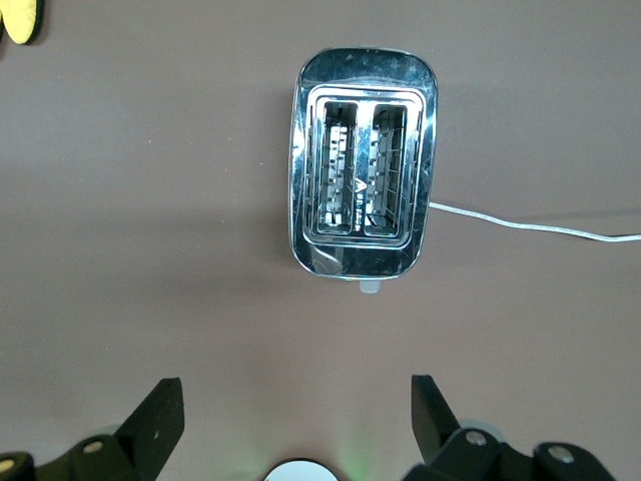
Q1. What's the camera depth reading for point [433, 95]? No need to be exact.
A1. 398 mm

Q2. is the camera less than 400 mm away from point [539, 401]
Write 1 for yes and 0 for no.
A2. 0

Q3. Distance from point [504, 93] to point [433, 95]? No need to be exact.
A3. 236 mm

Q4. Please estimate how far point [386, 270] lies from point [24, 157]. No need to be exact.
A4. 579 mm

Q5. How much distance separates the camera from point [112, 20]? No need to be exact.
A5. 556 mm

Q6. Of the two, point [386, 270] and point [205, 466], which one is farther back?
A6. point [205, 466]

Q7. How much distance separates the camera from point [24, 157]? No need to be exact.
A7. 595 mm

